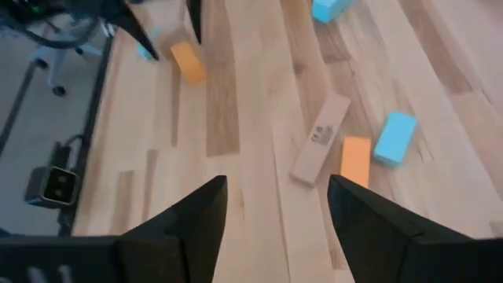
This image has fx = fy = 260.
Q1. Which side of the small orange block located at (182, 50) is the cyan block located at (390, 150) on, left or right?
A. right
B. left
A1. A.

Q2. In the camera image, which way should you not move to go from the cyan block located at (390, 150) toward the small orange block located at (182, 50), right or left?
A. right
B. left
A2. A.

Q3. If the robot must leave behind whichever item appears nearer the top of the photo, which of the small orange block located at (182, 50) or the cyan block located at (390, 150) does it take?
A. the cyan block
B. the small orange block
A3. A.

